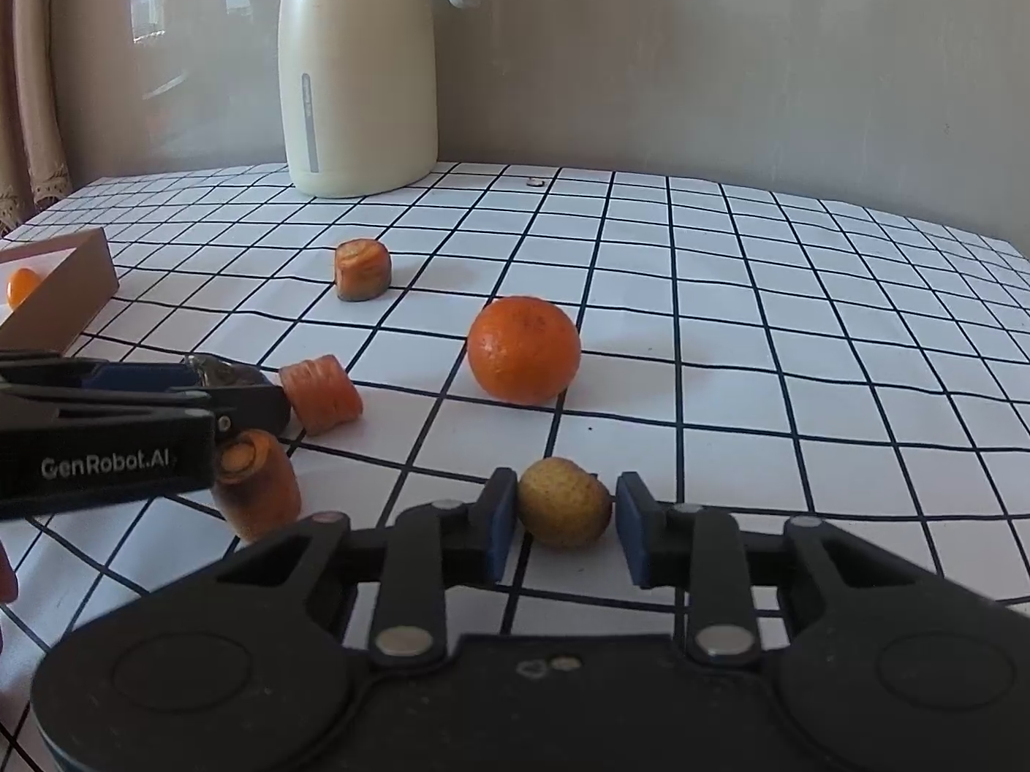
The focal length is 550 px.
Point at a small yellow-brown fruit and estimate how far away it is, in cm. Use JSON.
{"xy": [565, 507], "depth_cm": 13.4}
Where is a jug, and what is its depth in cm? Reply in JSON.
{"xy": [358, 86], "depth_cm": 34.8}
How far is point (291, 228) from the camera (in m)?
0.35
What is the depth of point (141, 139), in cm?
51.1
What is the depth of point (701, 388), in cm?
22.8
